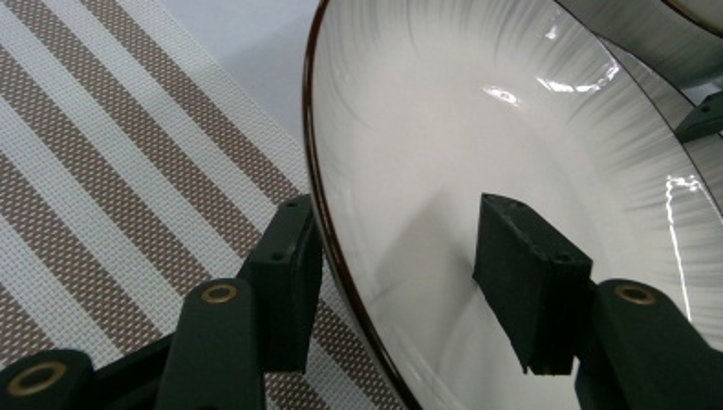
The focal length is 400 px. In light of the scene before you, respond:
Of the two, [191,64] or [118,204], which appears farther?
[191,64]

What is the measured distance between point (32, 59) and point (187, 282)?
0.106m

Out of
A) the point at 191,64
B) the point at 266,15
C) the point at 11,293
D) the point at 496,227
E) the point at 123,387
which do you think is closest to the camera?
the point at 123,387

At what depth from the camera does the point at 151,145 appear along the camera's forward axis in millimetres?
149

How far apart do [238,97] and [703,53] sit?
8.21 inches

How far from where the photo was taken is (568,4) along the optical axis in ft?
0.675

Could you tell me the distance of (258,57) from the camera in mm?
178

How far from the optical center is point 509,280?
0.278 ft

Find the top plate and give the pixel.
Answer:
(454,129)

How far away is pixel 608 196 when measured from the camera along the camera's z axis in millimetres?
184

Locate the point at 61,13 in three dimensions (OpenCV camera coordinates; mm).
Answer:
(-122, -78, 161)

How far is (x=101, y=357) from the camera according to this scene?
0.120m

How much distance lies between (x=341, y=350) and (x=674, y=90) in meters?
0.190

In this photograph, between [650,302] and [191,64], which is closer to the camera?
[650,302]

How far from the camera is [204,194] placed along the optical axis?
0.147 metres

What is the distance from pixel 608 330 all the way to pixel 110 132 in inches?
6.45

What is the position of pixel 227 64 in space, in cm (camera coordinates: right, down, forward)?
(-5.8, -6.1, 17.2)

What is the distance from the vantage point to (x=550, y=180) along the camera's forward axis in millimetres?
179
